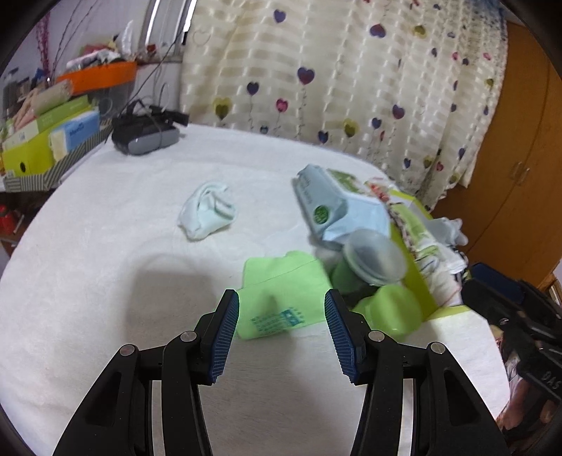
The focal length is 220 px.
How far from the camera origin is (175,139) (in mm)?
388

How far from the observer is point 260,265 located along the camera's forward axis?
22.6 centimetres

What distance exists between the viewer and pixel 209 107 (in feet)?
1.797

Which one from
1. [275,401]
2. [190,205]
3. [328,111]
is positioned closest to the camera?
[275,401]

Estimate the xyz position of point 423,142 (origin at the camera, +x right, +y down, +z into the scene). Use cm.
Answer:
(65.7, -44.1, 76.3)

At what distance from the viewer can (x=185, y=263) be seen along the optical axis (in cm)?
20.3

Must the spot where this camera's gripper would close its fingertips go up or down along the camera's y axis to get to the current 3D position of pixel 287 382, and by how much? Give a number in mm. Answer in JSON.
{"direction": "down", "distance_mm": 80}

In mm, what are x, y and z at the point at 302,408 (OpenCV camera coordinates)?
(17, 133, 130)

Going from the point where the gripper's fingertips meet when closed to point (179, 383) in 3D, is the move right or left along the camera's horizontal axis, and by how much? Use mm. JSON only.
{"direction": "left", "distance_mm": 31}

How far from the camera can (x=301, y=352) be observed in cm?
16.8

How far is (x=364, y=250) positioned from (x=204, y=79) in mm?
613

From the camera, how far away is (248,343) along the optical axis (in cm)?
16.3

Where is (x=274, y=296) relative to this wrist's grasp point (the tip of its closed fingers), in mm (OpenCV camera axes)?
(-5, 20, 68)

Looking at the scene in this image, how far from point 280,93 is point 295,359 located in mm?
723

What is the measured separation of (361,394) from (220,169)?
371mm

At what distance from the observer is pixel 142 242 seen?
0.669 ft

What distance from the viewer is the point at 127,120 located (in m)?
0.286

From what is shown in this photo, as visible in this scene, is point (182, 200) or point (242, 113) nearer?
point (182, 200)

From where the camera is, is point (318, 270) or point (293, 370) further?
point (318, 270)

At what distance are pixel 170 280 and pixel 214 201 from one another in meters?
0.090

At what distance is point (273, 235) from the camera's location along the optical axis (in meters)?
0.265

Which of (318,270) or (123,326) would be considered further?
(318,270)

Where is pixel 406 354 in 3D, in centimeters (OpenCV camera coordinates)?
(4.9, 4.5, 6.5)

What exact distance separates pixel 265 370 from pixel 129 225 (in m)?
0.218

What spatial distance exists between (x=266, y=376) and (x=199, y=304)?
0.278 ft

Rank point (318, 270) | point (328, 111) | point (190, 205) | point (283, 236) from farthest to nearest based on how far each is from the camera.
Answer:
point (328, 111) → point (283, 236) → point (318, 270) → point (190, 205)

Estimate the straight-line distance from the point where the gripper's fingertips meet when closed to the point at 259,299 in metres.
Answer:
0.070
